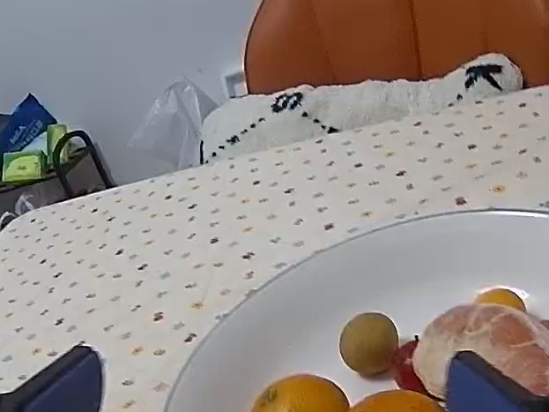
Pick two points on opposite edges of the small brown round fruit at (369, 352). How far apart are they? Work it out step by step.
Real size ≈ 2.7 cm
Edges: (369, 312), (369, 375)
Size in the image = 375 - 312 = 63 px
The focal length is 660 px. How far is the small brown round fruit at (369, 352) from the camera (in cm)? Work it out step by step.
Depth = focal length · real size / size in the image = 660 · 2.7 / 63 = 28.3 cm
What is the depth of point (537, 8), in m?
0.647
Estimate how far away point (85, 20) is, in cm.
190.1
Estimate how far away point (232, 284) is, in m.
0.408
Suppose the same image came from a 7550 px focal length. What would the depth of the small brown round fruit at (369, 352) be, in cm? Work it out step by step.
Depth = focal length · real size / size in the image = 7550 · 2.7 / 63 = 323.6 cm
